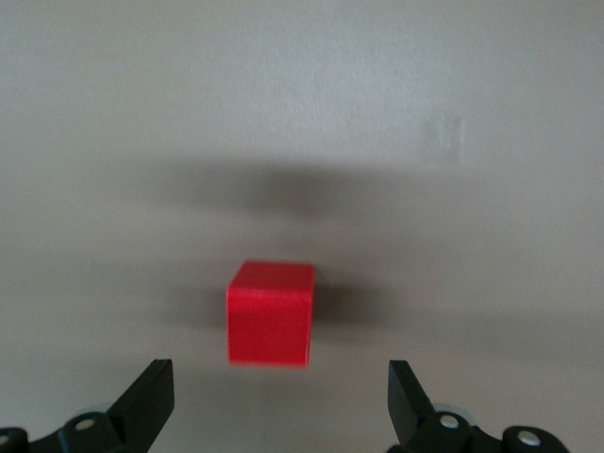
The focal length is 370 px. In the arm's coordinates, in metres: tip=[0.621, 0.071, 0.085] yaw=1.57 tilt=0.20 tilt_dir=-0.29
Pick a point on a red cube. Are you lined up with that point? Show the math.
Red cube: at (270, 314)
Where the gripper would land: (291, 315)
Gap right in the picture ~ -0.012 m
Gap up in the picture ~ 0.001 m
Picture right, in the arm's axes = (cos(yaw), sin(yaw)) = (cos(1.57), sin(1.57)) = (0.001, 1.000)
Picture up, in the arm's axes = (-sin(yaw), cos(yaw)) = (-1.000, 0.001)
Move = gap right * picture right + gap up * picture up = -0.012 * (0.001, 1.000) + 0.001 * (-1.000, 0.001) = (-0.001, -0.012) m
New position = tip + move = (0.621, 0.071) + (-0.001, -0.012) = (0.620, 0.059) m
Distance to move = sqrt((-0.001)**2 + (-0.012)**2) = 0.012 m
Lined up (within 0.02 m)? 0.012 < 0.02, so yes
